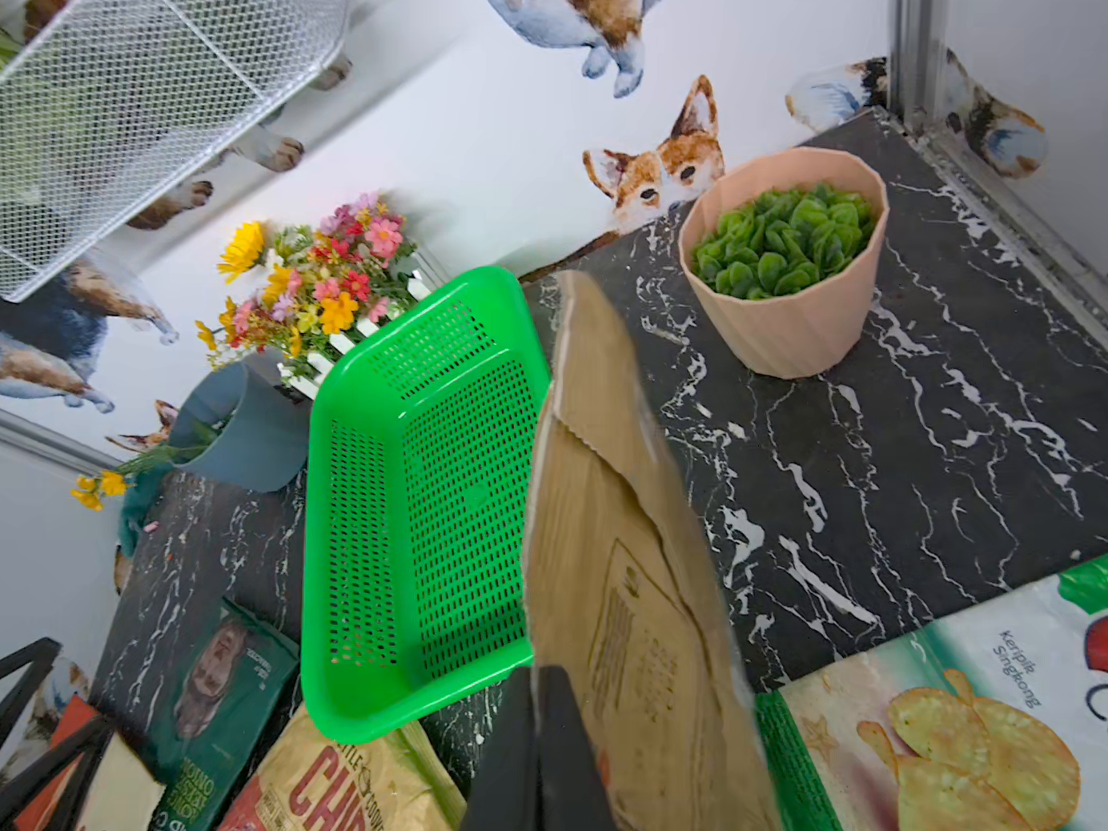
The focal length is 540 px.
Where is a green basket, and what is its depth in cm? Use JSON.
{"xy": [427, 407], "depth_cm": 65.4}
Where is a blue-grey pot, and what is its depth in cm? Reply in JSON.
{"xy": [255, 457], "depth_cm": 66.3}
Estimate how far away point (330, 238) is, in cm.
58.5
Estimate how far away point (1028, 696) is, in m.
0.30
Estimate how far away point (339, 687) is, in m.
0.43
